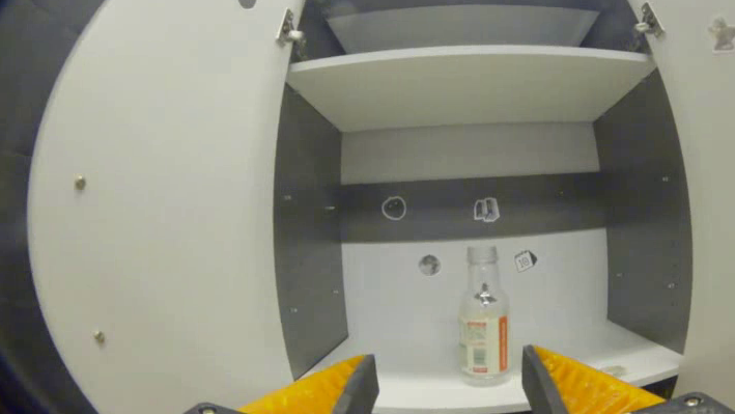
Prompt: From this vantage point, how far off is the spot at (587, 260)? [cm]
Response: 50.9 centimetres

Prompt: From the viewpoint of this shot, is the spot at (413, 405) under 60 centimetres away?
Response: yes

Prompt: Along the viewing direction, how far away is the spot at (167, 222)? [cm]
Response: 21.4 centimetres

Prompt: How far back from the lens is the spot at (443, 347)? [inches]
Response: 21.8 inches

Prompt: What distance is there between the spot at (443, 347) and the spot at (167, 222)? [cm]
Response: 52.0 centimetres

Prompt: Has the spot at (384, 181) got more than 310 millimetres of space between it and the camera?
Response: yes

